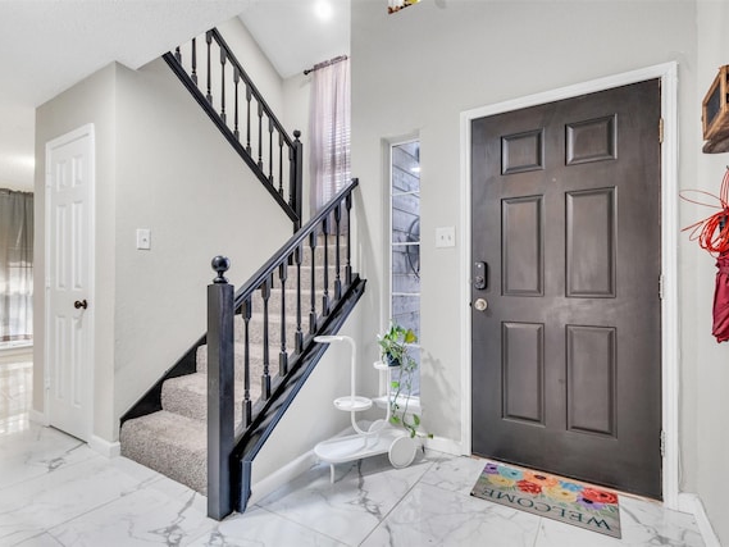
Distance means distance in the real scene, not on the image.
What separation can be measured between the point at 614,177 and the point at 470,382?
128 centimetres

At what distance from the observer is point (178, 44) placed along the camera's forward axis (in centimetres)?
227

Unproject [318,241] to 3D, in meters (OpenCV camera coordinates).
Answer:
(-0.42, -0.29, 3.65)

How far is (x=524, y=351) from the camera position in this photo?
2126 millimetres

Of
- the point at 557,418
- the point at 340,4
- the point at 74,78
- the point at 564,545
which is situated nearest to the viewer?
the point at 564,545

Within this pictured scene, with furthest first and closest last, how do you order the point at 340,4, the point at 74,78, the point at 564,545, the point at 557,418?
the point at 340,4 > the point at 74,78 > the point at 557,418 > the point at 564,545

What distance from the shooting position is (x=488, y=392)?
223 cm

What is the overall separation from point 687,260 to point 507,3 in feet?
5.26

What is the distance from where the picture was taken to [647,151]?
6.04 feet

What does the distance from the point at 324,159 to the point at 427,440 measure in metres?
2.78

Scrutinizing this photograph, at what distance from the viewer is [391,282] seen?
8.53 feet

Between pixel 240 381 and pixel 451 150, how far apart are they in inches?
74.1

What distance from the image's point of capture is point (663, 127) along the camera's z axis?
1.81 metres

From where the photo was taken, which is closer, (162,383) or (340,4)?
(162,383)

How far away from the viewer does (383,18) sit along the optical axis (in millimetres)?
2605

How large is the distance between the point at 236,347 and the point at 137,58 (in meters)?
1.87

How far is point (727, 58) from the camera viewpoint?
1421 millimetres

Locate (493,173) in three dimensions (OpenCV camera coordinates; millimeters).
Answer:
(716, -553, 2215)

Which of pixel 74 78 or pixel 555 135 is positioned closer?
pixel 555 135

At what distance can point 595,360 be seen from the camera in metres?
1.95

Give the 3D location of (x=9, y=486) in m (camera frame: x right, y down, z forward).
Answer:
(-1.77, 1.06, 1.98)

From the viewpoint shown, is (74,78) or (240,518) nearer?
(240,518)

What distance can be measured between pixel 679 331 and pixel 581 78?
1.28 meters
